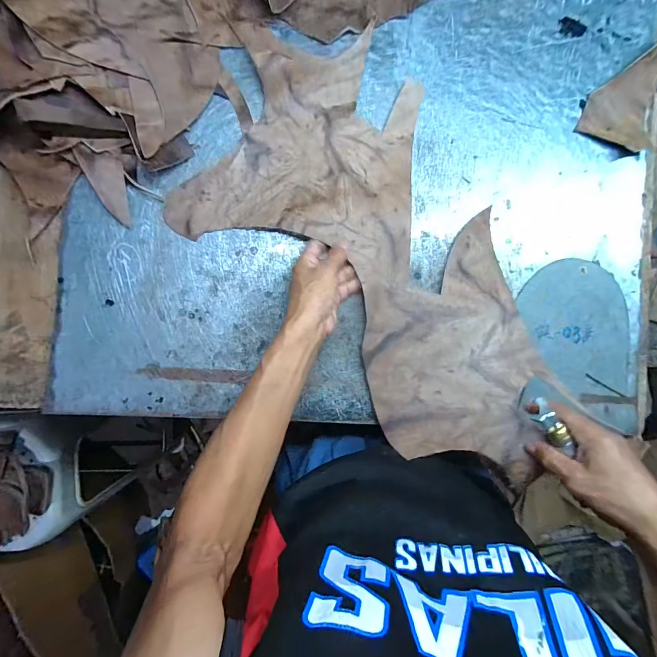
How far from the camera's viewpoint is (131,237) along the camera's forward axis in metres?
0.447

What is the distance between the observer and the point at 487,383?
440mm

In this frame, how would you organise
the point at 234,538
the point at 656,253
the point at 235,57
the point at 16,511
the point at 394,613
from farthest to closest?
the point at 16,511, the point at 656,253, the point at 235,57, the point at 234,538, the point at 394,613

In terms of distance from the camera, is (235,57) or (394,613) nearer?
(394,613)

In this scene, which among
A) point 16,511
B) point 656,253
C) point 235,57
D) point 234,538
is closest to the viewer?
point 234,538

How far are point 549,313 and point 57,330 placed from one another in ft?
2.030

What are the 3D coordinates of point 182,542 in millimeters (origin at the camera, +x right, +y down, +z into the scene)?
(-120, 177, 299)

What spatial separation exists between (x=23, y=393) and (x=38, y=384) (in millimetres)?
21

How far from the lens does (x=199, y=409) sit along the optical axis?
455 millimetres

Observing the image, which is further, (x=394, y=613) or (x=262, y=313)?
(x=262, y=313)

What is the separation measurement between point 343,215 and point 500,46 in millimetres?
315

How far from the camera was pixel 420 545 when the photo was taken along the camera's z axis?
0.301 metres

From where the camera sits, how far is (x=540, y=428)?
0.392 meters

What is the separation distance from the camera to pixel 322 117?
1.508 ft

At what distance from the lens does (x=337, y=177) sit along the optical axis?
462 millimetres

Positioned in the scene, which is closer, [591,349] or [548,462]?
[548,462]

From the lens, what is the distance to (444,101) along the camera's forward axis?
474mm

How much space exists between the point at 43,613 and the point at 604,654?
138.0cm

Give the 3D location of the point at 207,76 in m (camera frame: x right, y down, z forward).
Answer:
(-0.144, -0.300, 0.442)

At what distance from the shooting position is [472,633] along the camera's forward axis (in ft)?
0.745

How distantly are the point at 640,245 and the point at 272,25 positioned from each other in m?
0.567

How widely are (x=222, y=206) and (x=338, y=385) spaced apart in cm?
26.8

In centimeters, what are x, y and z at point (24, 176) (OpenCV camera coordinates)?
(-34.8, -17.4, 42.9)
